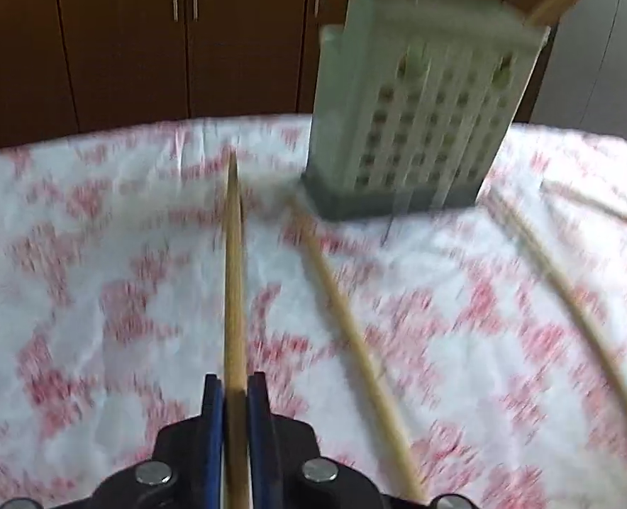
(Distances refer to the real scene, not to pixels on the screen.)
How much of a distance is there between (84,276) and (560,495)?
0.271 m

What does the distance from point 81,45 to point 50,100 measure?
214 millimetres

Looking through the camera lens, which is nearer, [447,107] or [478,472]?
[478,472]

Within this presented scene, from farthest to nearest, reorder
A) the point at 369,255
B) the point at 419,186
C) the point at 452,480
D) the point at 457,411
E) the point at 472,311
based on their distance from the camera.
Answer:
the point at 419,186
the point at 369,255
the point at 472,311
the point at 457,411
the point at 452,480

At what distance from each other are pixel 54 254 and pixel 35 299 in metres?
0.035

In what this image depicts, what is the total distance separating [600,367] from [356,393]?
16.4 centimetres

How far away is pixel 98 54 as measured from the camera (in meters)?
1.114

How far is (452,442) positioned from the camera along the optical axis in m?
0.178

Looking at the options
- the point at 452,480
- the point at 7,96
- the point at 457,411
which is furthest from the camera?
the point at 7,96

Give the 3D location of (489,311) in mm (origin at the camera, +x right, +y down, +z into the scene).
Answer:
(104, 31, 240)

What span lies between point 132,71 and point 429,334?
1.307 m

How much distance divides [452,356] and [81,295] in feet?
0.637

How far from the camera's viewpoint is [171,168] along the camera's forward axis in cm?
29.3

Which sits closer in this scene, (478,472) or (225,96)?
(478,472)

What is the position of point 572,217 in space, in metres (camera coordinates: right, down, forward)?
(0.233, -0.036, 0.340)

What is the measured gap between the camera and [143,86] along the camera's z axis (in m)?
1.247

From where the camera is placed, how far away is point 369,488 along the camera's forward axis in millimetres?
71

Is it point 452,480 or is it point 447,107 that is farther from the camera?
point 447,107

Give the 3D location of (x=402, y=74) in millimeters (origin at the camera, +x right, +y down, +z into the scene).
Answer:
(49, -93, 212)

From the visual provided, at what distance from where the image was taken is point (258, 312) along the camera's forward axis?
213 millimetres

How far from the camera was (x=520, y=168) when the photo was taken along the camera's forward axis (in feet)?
1.263

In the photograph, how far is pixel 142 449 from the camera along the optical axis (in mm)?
152

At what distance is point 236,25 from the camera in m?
1.216
